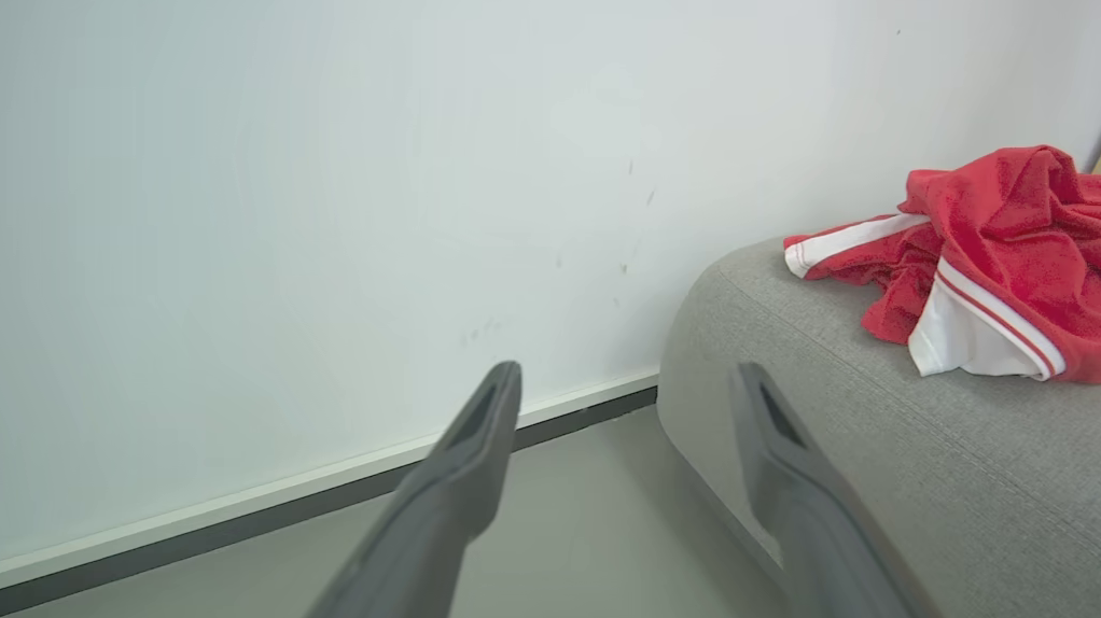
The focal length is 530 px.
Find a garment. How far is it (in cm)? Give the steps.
Pixel: (1019, 264)
Edge pixels: (986, 374), (998, 151)
Size in pixels = √((998 − 986)² + (374 − 151)²) = 223 px
Actual size ≈ 16.2 cm
Depth = focal length × actual size / size in pixels = 530 × 16.2 / 223 = 38.5 cm
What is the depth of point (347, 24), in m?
0.405
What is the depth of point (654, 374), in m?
0.828
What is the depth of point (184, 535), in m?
0.567
